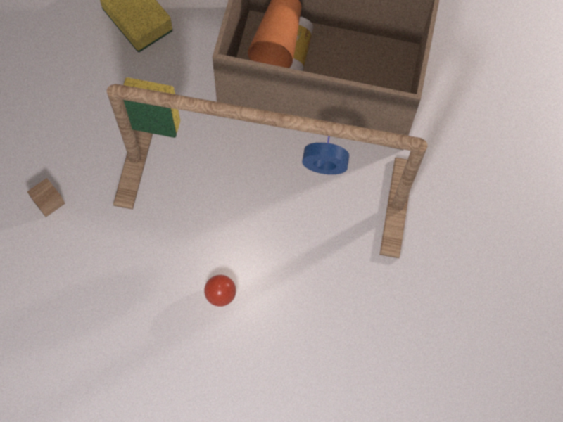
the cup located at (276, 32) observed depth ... 1.4 metres
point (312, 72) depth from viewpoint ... 1.5 metres
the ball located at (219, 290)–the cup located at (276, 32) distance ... 0.4 metres
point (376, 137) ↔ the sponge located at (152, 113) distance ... 0.3 metres
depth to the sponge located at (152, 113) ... 1.3 metres
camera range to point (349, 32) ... 1.5 metres
